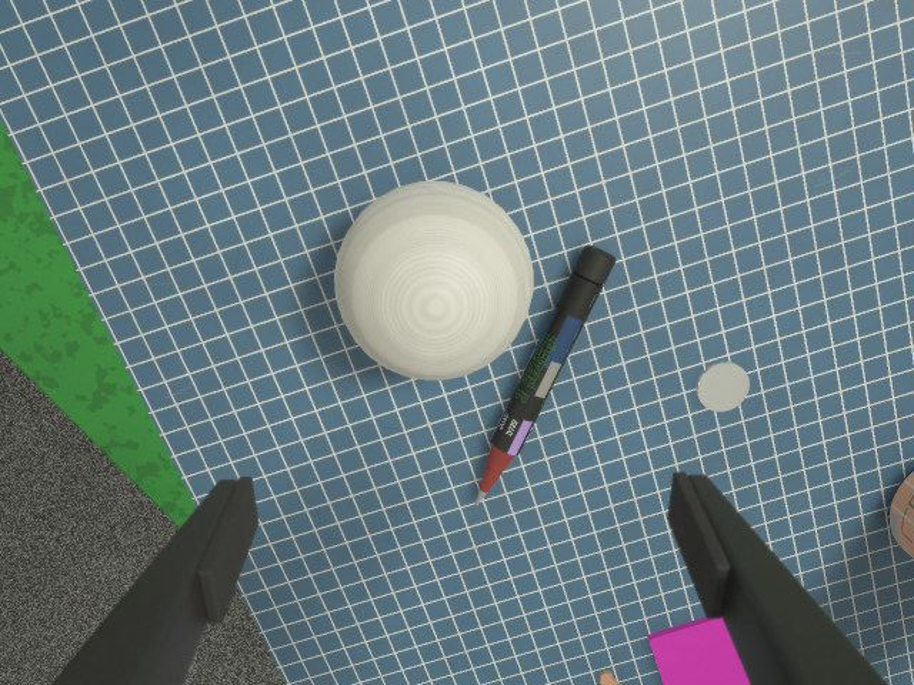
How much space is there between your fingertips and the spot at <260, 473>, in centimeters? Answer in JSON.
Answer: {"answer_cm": 19.0}
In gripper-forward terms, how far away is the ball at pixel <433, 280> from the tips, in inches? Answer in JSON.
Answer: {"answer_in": 3.6}
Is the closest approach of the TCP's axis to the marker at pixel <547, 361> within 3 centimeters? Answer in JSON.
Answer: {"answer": false}
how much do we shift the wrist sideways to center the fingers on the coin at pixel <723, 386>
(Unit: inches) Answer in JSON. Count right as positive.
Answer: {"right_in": 4.2}
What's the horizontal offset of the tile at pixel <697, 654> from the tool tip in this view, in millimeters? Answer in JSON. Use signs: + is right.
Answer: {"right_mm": 110}
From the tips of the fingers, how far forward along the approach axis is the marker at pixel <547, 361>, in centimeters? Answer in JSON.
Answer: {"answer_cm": 14.0}
